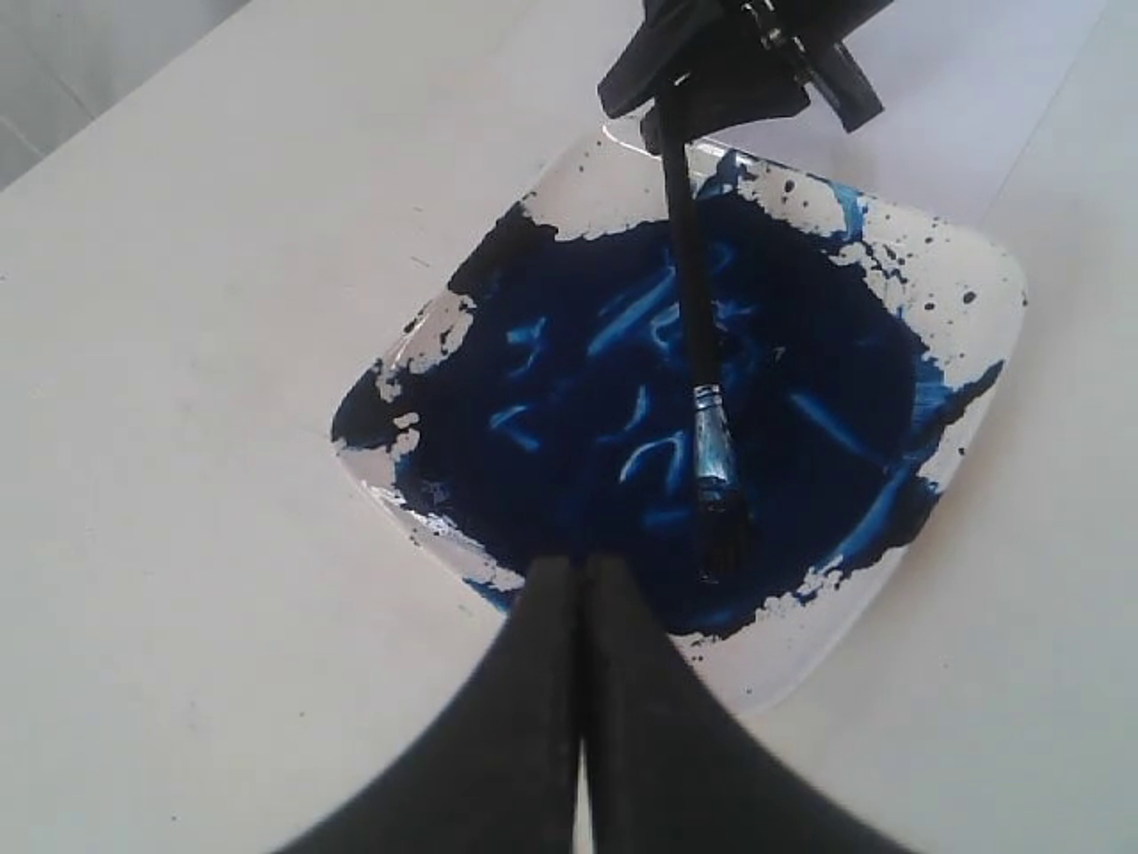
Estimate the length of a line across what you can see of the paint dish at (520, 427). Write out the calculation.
Real span ≈ 23.6 cm
Opposite edges: (442, 291), (934, 505)
Apparent span = sqrt((934 - 442)^2 + (505 - 291)^2) = 537 px
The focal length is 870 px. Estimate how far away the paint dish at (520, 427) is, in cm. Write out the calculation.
Depth = focal length * real span / apparent span = 870 * 23.6 / 537 = 38.2 cm
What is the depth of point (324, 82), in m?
0.56
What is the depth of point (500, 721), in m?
0.08
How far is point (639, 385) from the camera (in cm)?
38.4
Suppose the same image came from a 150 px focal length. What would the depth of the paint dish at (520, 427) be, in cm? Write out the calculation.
Depth = focal length * real span / apparent span = 150 * 23.6 / 537 = 6.6 cm
